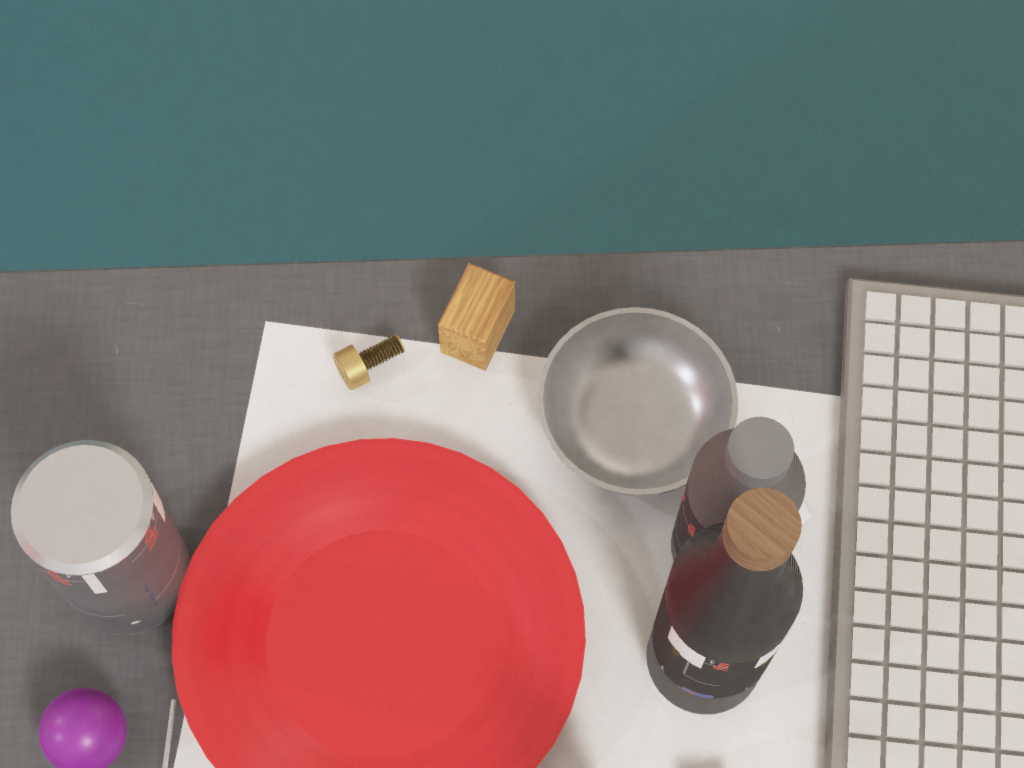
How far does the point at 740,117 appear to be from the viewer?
1888mm

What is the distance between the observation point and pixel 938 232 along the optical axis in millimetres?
1840

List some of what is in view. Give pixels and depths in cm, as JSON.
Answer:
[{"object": "bowl", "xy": [635, 399], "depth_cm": 99.2}, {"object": "block", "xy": [477, 316], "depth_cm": 96.9}]

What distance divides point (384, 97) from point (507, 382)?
95.1cm

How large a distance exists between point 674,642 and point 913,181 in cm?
111.9

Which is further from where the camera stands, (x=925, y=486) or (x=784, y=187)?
(x=784, y=187)

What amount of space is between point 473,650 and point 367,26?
112.0 centimetres

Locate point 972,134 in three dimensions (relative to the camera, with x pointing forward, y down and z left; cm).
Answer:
(188.2, -25.8, -47.6)

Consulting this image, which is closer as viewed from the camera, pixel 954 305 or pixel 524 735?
pixel 524 735

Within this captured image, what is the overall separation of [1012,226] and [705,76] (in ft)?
1.15

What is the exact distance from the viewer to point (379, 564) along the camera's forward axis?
957mm

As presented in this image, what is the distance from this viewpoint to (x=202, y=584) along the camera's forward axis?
36.84 inches

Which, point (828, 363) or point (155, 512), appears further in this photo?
point (828, 363)

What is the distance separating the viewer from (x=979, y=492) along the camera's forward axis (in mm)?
960

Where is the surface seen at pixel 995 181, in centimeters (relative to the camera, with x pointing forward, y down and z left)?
(186.2, -20.7, -49.4)

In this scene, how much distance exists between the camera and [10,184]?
1.85 m

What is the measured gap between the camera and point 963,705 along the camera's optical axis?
91.9 cm

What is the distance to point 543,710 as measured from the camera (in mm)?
914
